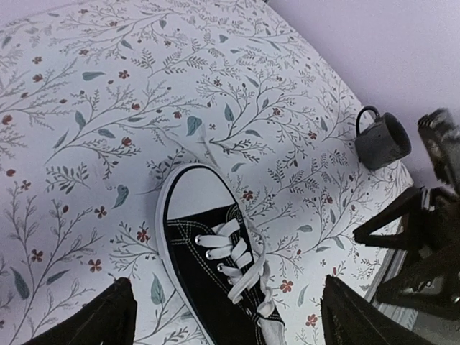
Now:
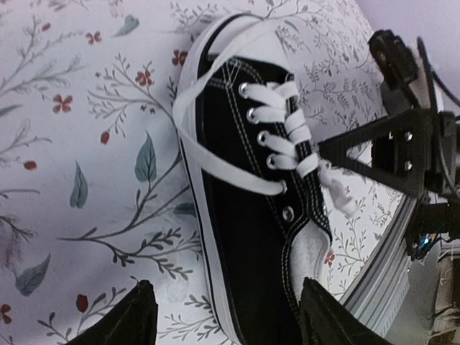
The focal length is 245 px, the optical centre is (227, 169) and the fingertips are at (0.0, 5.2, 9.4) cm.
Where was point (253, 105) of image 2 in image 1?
[208, 249]
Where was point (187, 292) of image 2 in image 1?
out of view
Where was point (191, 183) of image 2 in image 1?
[184, 302]
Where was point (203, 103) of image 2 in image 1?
[175, 258]
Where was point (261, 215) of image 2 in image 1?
[232, 313]
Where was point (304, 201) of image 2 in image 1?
[254, 304]
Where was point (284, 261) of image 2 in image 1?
[258, 335]
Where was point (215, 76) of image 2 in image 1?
[176, 238]
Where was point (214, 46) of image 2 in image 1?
[169, 212]
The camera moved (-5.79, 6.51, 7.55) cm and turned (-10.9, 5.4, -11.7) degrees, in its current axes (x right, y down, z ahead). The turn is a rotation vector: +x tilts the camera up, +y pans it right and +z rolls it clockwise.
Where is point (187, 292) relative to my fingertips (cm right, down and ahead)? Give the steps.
In image 1: out of view, so can't triangulate
Depth by eye ≈ 14.5 cm
Right of the camera ≈ -2.6 cm
Down from the camera ≈ 8.1 cm
Offset = (right, down, depth) - fingertips = (-2.6, 8.1, 14.5) - (0.0, 5.2, 9.4) = (-2.6, 2.9, 5.1) cm
Between the fingers? no
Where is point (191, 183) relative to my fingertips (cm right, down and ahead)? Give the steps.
In image 1: (184, 302)
Lens distortion: too large to triangulate
Depth by eye ≈ 15.1 cm
Right of the camera = (x - centre x) * depth / focal length = (191 - 227) * 15.1 / 245 = -2.2 cm
Down from the camera = (y - centre y) * depth / focal length = (183 - 169) * 15.1 / 245 = 0.9 cm
Offset = (right, down, depth) - fingertips = (-2.2, 0.9, 15.1) - (0.0, 5.2, 9.4) = (-2.2, -4.3, 5.7) cm
Between the fingers? no
